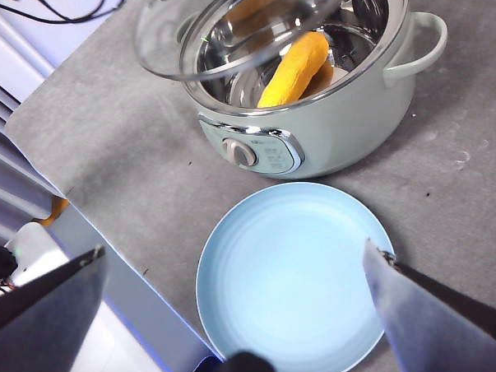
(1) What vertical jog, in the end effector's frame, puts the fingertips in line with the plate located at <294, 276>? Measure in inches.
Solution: 6.0 down
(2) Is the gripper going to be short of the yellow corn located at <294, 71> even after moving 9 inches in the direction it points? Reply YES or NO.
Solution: YES.
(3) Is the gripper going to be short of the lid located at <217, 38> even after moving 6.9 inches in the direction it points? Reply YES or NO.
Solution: YES.
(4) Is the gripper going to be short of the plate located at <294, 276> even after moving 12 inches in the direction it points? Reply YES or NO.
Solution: NO.
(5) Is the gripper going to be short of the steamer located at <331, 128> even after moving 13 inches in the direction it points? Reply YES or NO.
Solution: NO.
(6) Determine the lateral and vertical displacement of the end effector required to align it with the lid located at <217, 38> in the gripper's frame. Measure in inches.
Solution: 1.0 to the left, 3.0 up
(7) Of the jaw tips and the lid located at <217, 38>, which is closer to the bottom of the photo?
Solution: The jaw tips.
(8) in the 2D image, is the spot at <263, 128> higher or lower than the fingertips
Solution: Higher.
